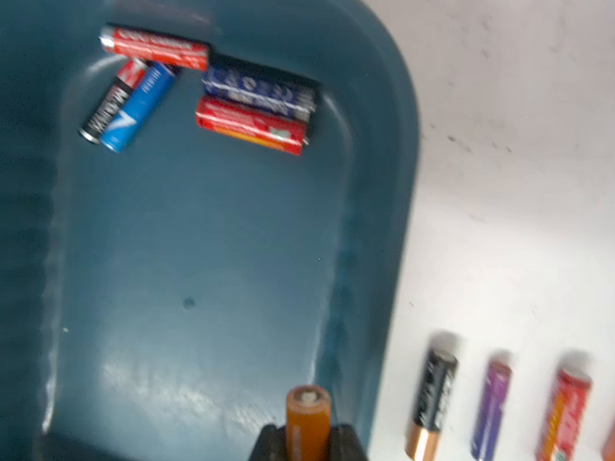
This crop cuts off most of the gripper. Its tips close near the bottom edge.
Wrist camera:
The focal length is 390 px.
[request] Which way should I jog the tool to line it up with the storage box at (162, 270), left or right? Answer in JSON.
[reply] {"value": "left"}
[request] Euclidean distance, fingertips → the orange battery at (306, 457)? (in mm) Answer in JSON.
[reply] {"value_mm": 12}
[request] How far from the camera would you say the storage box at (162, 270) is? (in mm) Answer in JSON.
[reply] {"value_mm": 185}
